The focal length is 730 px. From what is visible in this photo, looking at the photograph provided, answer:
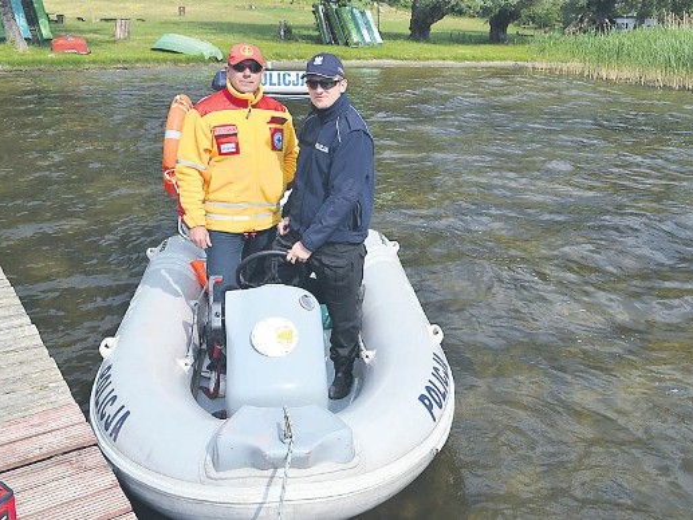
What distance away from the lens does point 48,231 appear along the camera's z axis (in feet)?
27.3

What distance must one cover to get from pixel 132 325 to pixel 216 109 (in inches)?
57.7

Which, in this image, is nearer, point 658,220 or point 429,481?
point 429,481

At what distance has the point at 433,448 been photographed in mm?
3884

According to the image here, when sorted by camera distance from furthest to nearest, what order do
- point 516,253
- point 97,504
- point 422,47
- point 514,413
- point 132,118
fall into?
point 422,47, point 132,118, point 516,253, point 514,413, point 97,504

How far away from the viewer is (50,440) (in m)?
3.88

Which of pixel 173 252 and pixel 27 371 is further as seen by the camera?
pixel 173 252

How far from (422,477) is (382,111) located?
12.7m

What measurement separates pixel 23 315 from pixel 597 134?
39.3 feet

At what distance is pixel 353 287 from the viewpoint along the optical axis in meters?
4.40

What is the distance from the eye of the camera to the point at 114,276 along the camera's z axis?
7202 mm

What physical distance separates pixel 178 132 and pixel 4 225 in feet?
11.2

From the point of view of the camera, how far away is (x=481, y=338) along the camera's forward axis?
6238mm

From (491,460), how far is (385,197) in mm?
5815

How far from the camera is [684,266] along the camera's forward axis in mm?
7813

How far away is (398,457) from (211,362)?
5.10 ft

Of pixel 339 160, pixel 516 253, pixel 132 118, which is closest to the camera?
pixel 339 160

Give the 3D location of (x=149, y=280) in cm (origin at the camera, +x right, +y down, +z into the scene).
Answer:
(-144, 15, 538)

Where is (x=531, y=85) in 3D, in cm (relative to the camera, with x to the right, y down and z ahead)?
(531, -502, 2064)

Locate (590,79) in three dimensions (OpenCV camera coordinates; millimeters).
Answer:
(7268, -5373, 21356)

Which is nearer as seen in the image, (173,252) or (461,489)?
(461,489)

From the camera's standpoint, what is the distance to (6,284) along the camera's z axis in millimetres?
5724

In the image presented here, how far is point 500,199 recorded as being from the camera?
1006 cm
